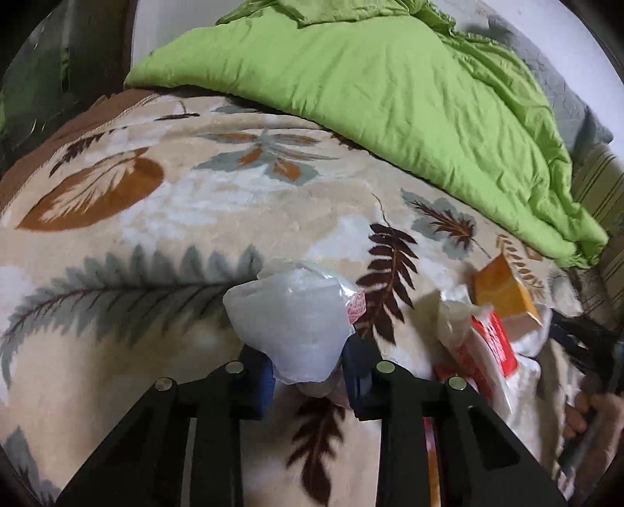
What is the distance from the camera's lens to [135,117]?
0.24 m

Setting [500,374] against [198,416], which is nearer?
[198,416]

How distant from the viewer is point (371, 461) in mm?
96

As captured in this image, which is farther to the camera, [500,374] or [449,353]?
[449,353]

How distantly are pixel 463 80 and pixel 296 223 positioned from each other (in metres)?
0.53

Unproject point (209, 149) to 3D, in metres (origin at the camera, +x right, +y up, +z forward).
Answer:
(-0.108, 0.118, 0.220)

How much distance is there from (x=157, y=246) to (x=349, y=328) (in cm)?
13.5

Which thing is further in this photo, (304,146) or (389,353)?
(304,146)

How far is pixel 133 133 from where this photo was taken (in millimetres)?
199

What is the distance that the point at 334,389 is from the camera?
100 millimetres

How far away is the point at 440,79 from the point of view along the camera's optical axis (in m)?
0.31

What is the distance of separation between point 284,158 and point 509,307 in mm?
268

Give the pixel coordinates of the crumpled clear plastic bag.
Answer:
[292, 323]

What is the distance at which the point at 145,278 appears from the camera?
12.5 cm

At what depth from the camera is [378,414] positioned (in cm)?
6.5

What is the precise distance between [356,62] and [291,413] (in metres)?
0.44

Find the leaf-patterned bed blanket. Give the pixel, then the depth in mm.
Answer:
[175,218], 158 mm

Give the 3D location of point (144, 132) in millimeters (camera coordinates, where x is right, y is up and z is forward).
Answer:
(-199, 154, 207)

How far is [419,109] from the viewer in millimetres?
304
